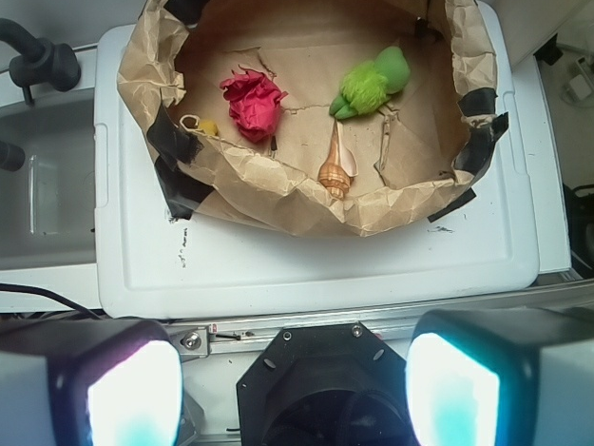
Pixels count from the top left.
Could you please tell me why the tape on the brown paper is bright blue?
The tape is actually black.
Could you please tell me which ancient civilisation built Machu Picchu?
The Inca civilisation.
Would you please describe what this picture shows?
A robot's gripper camera looks down at a brown paper-lined container with black tape, holding a seashell, a fuzzy green toy, a crumpled red item and a small yellow item, next to a grey sink.
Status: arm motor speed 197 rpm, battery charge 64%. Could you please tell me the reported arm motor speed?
The arm motor speed is 197 rpm.
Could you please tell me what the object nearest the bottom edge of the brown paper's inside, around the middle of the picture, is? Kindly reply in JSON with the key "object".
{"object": "seashell"}
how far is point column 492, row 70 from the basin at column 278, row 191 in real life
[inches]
6.3
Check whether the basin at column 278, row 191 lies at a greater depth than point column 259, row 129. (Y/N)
N.
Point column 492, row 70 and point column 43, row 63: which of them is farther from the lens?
point column 43, row 63
